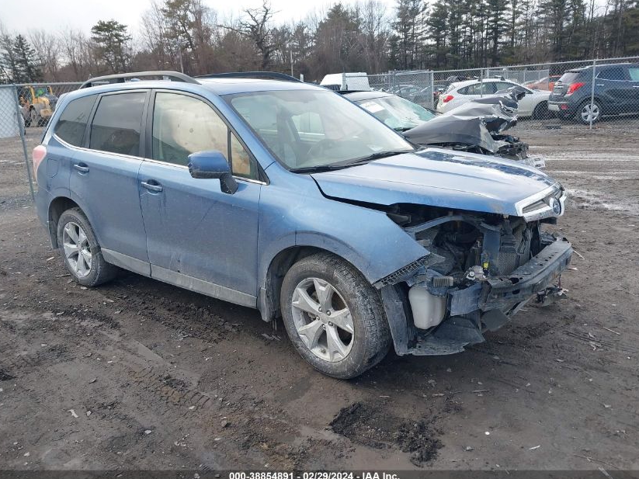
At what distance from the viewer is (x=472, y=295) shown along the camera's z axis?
11.0ft

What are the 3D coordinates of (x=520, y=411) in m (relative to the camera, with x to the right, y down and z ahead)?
(1.18, 1.01, 3.28)

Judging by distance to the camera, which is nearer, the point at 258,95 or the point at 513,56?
the point at 258,95

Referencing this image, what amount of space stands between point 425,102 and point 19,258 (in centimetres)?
1602

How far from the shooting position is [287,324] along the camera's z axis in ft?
12.7

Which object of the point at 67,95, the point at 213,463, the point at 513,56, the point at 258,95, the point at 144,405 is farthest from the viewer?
the point at 513,56

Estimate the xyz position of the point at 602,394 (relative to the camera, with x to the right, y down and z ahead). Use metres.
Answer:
(1.72, 0.94, 3.39)

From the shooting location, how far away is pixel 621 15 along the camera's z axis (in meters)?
51.6

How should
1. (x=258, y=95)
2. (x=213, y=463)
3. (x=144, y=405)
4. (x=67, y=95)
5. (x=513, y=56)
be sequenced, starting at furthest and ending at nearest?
(x=513, y=56)
(x=67, y=95)
(x=258, y=95)
(x=144, y=405)
(x=213, y=463)

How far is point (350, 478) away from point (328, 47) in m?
68.3

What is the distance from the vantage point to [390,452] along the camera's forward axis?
117 inches

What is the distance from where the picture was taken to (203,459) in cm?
299

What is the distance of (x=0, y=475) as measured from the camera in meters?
2.92

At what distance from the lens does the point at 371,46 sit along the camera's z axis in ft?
231

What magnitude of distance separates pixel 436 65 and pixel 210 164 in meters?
69.9

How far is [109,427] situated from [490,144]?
17.9ft

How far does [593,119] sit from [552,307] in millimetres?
14330

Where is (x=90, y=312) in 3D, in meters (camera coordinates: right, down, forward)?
(-2.09, 0.66, 5.07)

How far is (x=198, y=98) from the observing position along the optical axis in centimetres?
430

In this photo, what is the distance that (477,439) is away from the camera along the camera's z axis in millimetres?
3043

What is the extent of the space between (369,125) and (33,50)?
65.0 metres

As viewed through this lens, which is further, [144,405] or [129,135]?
[129,135]

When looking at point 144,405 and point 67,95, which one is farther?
point 67,95
